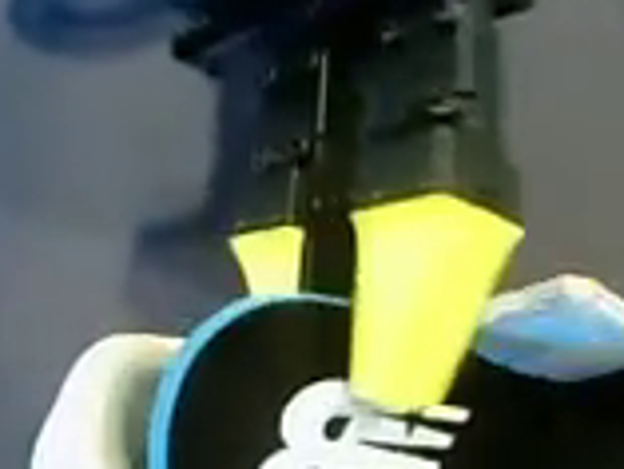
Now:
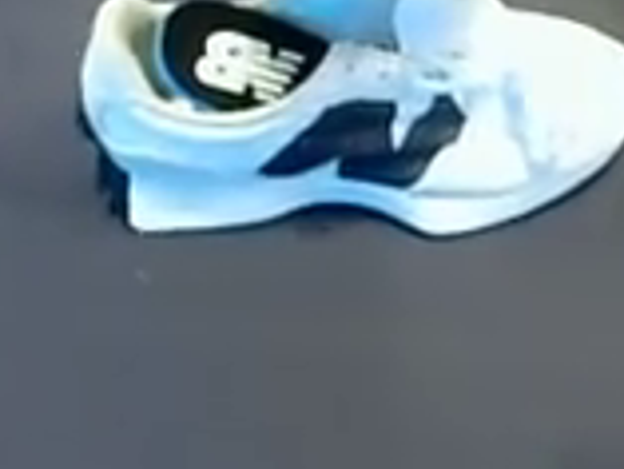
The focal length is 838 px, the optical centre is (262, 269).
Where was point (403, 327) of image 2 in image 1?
out of view
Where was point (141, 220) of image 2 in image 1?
out of view
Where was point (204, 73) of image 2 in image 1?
out of view
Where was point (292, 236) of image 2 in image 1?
out of view
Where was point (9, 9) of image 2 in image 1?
out of view
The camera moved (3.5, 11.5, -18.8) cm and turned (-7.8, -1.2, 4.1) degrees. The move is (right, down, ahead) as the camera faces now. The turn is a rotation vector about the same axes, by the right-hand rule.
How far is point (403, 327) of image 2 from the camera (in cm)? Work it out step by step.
Match in image 1: out of view, so can't triangulate
Depth ≈ 41.2 cm
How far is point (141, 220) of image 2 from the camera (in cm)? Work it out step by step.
Match in image 1: out of view, so can't triangulate
Depth ≈ 43.3 cm
